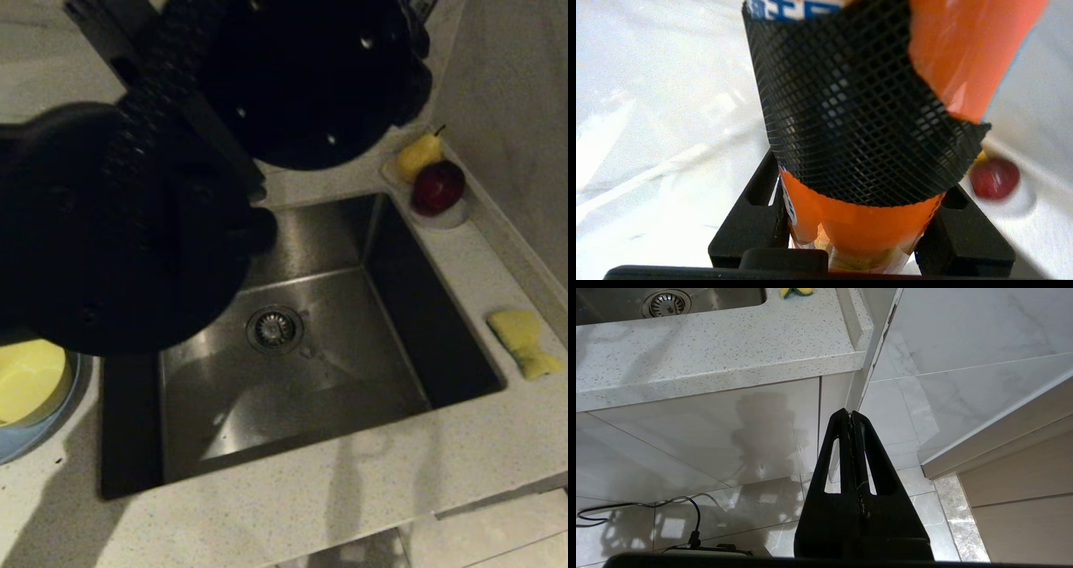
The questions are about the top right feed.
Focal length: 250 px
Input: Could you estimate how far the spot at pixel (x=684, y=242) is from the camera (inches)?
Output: around 19.7 inches
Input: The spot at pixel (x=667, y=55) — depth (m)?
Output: around 0.414 meters
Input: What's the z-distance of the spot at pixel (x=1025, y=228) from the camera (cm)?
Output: around 43.2 centimeters
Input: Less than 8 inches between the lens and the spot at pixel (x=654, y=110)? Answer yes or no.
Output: no
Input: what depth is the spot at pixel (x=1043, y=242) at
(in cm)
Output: around 40.9 centimeters
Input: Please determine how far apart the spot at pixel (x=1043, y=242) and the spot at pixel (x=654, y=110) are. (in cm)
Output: around 68.0 centimeters
